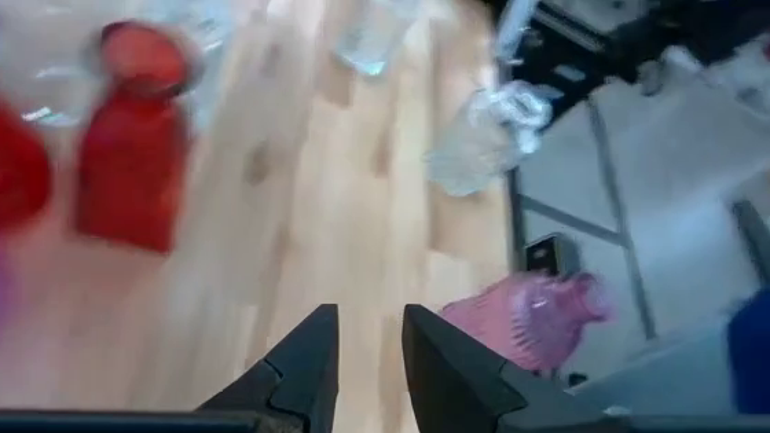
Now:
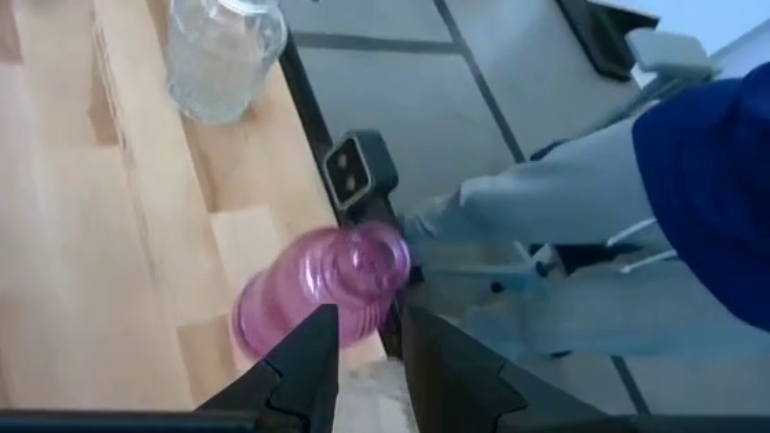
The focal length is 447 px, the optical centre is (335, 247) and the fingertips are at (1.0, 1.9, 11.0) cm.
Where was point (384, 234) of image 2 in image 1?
[593, 283]
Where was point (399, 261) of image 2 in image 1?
[603, 308]
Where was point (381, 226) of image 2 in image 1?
[593, 281]
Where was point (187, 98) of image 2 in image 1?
[437, 169]
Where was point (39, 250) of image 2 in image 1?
[320, 220]
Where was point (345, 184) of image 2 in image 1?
[535, 271]
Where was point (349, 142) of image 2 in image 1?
[550, 241]
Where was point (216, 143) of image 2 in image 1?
[447, 205]
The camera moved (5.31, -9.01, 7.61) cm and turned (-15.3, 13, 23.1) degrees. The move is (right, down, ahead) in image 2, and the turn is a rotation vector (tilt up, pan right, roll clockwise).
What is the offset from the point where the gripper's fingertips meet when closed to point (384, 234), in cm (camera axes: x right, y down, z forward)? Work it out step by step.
In image 1: (593, 283)
Lens distortion: small
Corrected for the turn = (593, 283) rotated by (15.3, -13, -23.1) degrees = (452, 88)
Parallax in y = 88 - 234 = -146 px
Pixels from centre = 88 - 247 = -159 px
Depth = (focal length · move down - pixels from centre · move ahead) / parallax = (447 · (-9.01) - (-159) · 7.61) / (-146) = (-4027.47 - (-1209.99)) / (-146) = -2817.48 / (-146) = 19.3 cm
Right of the camera = (x - centre x) · depth / focal length = (384 - 335) · 19.3 / 447 = 2.1 cm
Down from the camera = (y - centre y) · depth / focal length = (234 - 247) · 19.3 / 447 = -0.6 cm
Offset = (right, down, depth) - fingertips = (2.1, -0.6, 19.3) - (1.0, 1.9, 11.0) = (1.1, -2.5, 8.3) cm
Between the fingers? no
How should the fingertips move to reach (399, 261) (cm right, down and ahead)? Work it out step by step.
In image 1: (603, 308)
Lens distortion: small
Corrected for the turn = (603, 308) rotated by (15.3, -13, -23.1) degrees = (466, 107)
Parallax in y = 107 - 261 = -154 px
Pixels from centre = 107 - 247 = -140 px
Depth = (focal length · move down - pixels from centre · move ahead) / parallax = (447 · (-9.01) - (-140) · 7.61) / (-154) = (-4027.47 - (-1065.4)) / (-154) = -2962.07 / (-154) = 19.2 cm
Right of the camera = (x - centre x) · depth / focal length = (399 - 335) · 19.2 / 447 = 2.7 cm
Down from the camera = (y - centre y) · depth / focal length = (261 - 247) · 19.2 / 447 = 0.6 cm
Offset = (right, down, depth) - fingertips = (2.7, 0.6, 19.2) - (1.0, 1.9, 11.0) = (1.7, -1.3, 8.2) cm
Between the fingers? no
